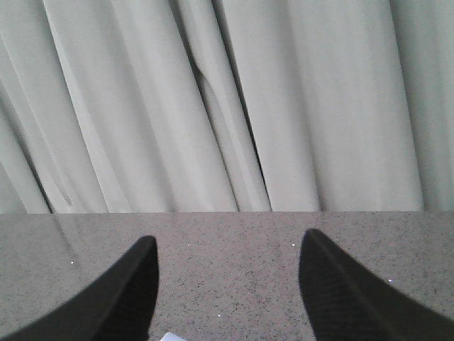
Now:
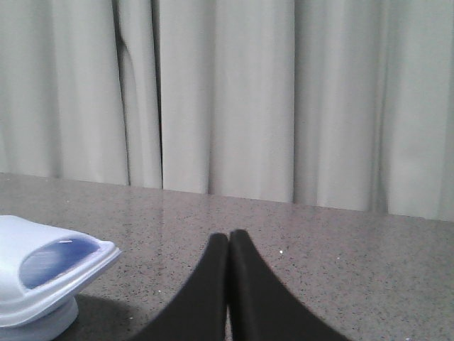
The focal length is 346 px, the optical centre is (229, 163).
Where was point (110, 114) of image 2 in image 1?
[205, 147]
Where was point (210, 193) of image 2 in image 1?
[323, 210]
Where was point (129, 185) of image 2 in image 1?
[239, 211]
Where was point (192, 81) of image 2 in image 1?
[280, 99]
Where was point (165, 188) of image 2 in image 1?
[274, 210]
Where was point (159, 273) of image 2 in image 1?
out of view
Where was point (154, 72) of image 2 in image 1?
[237, 97]
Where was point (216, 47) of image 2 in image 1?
[298, 54]
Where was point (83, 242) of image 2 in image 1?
out of view
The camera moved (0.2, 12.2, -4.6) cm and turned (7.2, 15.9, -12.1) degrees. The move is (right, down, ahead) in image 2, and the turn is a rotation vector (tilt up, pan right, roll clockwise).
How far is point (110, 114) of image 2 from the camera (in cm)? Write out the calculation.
Same point in image 1: (205, 147)
Lens distortion: small
Without the rotation = (205, 147) rotated by (-7.2, -15.9, 12.1) degrees = (104, 175)
Shift in y = 175 - 114 = 61 px
Pixels from centre = 175 - 163 = 12 px
Depth = (focal length * move down - pixels from centre * move ahead) / shift = (346 * 12.2 - 12 * (-4.6)) / 61 = (4221.2 - (-55.2)) / 61 = 4276.4 / 61 = 70.1 cm
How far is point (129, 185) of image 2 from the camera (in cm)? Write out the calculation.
Same point in image 1: (239, 211)
Lens distortion: small
Without the rotation = (239, 211) rotated by (-7.2, -15.9, 12.1) degrees = (125, 249)
Shift in y = 249 - 185 = 64 px
Pixels from centre = 249 - 163 = 86 px
Depth = (focal length * move down - pixels from centre * move ahead) / shift = (346 * 12.2 - 86 * (-4.6)) / 64 = (4221.2 - (-395.6)) / 64 = 4616.8 / 64 = 72.1 cm
